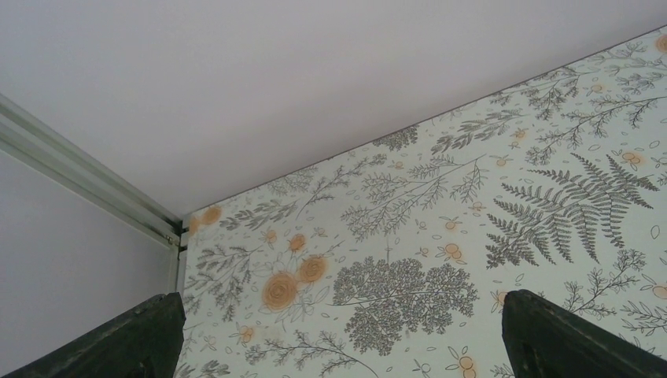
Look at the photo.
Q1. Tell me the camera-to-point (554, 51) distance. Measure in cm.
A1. 38.6

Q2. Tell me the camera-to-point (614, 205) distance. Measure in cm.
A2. 28.8

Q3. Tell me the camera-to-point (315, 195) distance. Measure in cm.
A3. 40.7

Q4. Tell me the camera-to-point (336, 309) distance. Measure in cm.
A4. 32.0

